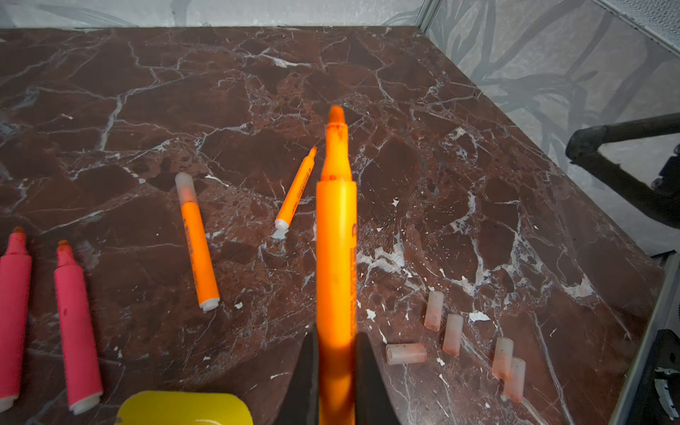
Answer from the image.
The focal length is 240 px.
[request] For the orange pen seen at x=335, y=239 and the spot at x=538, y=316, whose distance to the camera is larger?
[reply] The spot at x=538, y=316.
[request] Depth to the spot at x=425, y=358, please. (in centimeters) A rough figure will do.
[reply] 23 cm.
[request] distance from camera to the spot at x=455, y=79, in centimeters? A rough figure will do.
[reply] 55 cm.
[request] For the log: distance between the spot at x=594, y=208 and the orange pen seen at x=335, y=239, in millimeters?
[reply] 602 mm.
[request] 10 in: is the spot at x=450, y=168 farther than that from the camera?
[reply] Yep.
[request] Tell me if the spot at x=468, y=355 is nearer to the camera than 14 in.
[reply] Yep.
